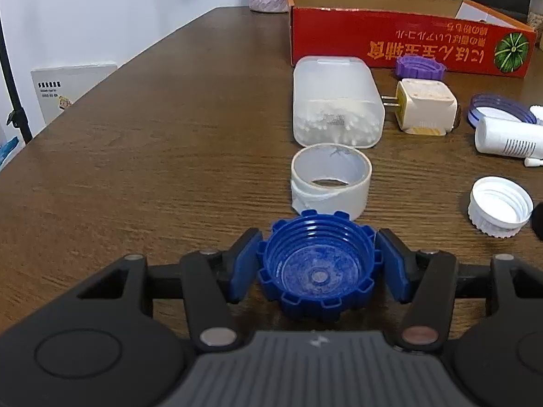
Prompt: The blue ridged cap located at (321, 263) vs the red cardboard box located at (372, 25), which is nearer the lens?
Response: the blue ridged cap

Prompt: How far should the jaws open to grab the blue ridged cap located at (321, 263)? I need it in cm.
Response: 4.8cm

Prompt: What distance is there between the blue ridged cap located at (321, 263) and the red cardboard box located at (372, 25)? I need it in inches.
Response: 11.6in

